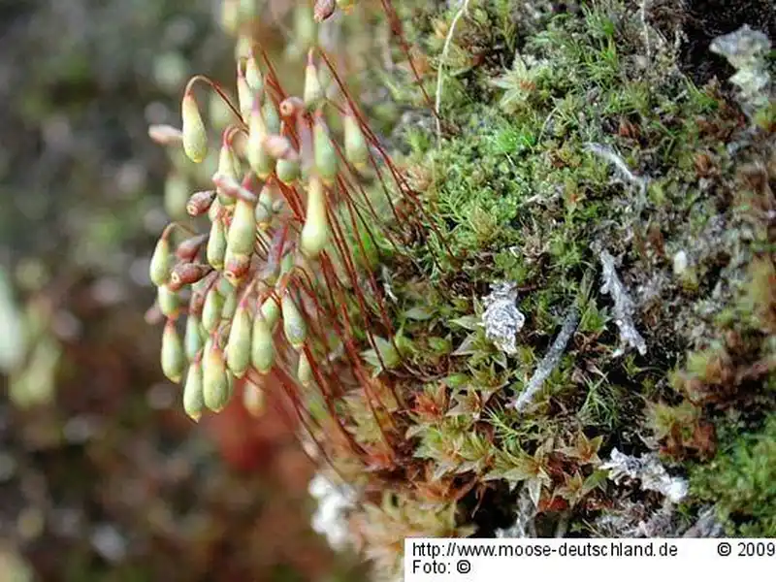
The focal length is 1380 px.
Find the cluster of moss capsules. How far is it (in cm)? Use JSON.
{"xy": [254, 237], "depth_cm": 5.0}
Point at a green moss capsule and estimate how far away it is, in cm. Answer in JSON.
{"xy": [314, 221], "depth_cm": 4.9}
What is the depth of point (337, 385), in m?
0.058
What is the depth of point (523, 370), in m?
0.052
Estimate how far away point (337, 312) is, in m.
0.057
